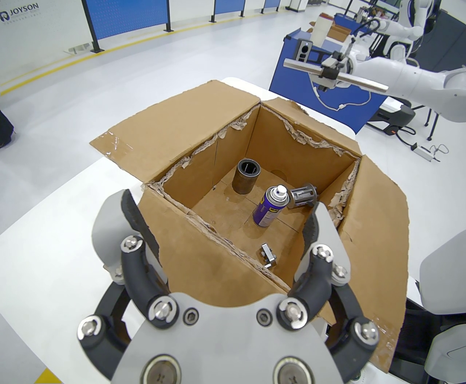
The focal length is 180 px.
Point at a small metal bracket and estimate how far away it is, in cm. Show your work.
Pixel: (269, 255)
Edges: (265, 243), (271, 266)
Size in pixels = √((271 - 265)² + (266 - 243)²) = 24 px
True size ≈ 4.3 cm
Distance from the camera = focal length · true size / size in pixels = 180 · 4.3 / 24 = 32.2 cm
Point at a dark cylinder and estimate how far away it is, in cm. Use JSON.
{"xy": [246, 175], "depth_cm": 35.8}
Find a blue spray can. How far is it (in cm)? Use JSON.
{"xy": [269, 207], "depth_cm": 31.6}
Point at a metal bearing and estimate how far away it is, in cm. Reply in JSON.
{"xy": [301, 195], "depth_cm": 38.8}
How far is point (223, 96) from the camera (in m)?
0.346
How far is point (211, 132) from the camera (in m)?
0.279
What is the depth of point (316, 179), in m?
0.402
